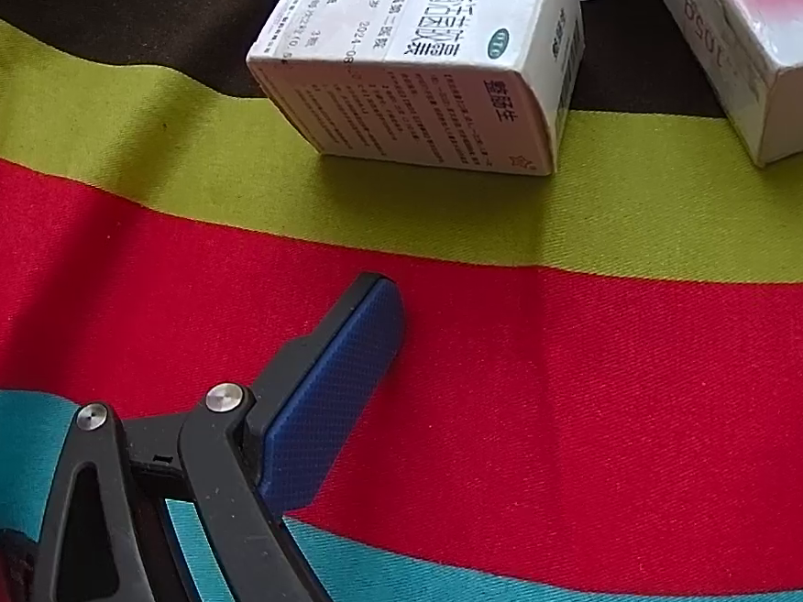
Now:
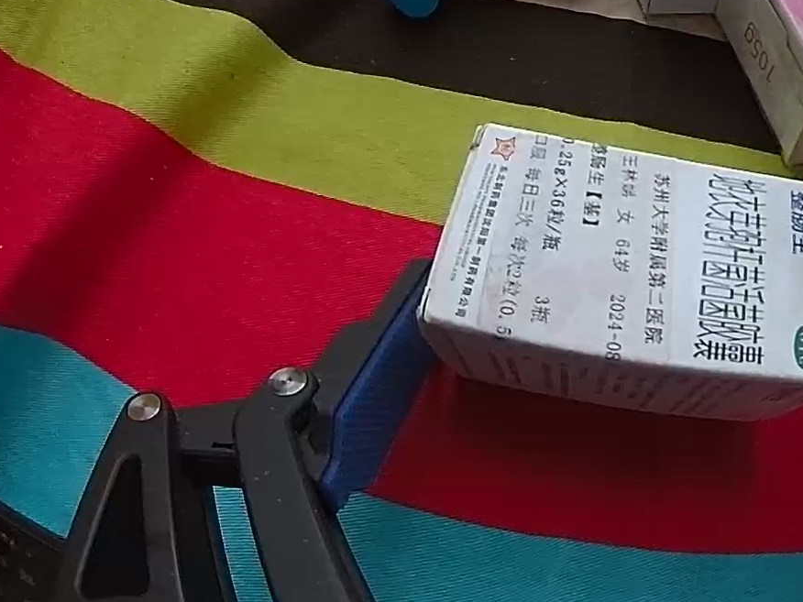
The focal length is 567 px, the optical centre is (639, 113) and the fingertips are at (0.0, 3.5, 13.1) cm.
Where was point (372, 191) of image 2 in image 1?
[288, 222]
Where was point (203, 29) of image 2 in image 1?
[132, 87]
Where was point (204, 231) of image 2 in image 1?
[158, 278]
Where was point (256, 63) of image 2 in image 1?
[185, 108]
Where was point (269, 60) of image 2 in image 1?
[197, 102]
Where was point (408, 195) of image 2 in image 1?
[320, 220]
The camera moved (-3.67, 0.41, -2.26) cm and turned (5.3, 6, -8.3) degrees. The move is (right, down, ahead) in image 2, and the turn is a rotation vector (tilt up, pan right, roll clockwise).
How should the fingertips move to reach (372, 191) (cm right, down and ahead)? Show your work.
Match in image 1: (288, 222)
Lens distortion: too large to triangulate
Depth ≈ 13.1 cm
Right of the camera ≈ -6.7 cm
Down from the camera ≈ 2.0 cm
Offset = (right, down, depth) − fingertips = (-6.7, 2.0, 13.1) − (0.0, 3.5, 13.1) = (-6.7, -1.5, 0.0) cm
Between the fingers? no
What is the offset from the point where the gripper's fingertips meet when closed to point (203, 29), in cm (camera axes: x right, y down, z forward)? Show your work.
Match in image 1: (132, 87)
Lens distortion: too large to triangulate
Depth ≈ 12.6 cm
Right of the camera ≈ -12.5 cm
Down from the camera ≈ -2.4 cm
Offset = (right, down, depth) − fingertips = (-12.5, -2.4, 12.6) − (0.0, 3.5, 13.1) = (-12.5, -5.9, -0.5) cm
Between the fingers? no
